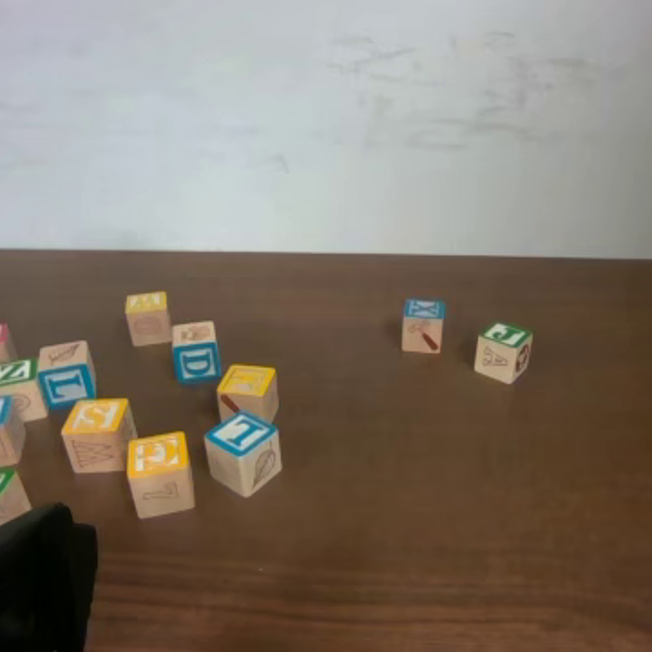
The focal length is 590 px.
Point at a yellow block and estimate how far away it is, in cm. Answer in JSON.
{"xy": [158, 453], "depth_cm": 31.5}
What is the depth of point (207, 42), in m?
0.54
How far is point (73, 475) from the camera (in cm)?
34.4
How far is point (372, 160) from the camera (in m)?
0.59
